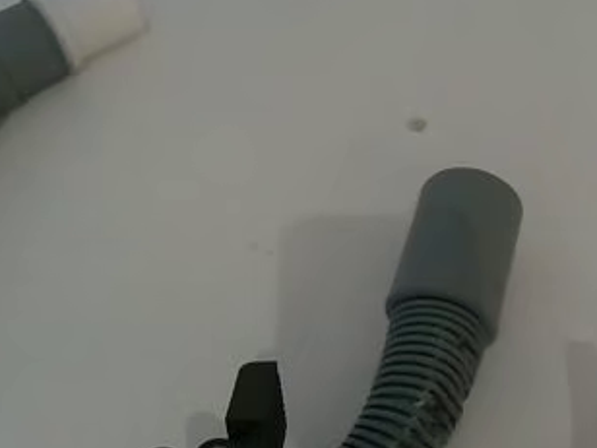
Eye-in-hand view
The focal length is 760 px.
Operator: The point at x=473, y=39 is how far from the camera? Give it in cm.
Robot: Roughly 23.1 cm.
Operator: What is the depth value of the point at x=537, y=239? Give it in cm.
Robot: The point at x=537, y=239 sits about 19.2 cm away.
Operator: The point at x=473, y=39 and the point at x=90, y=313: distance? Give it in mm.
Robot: That's roughly 135 mm.
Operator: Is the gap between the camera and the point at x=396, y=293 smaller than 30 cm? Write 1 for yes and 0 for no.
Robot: 1
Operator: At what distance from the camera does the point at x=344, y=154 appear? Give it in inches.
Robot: The point at x=344, y=154 sits about 8.5 in away.
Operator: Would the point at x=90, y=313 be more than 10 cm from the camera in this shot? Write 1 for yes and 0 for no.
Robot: 1
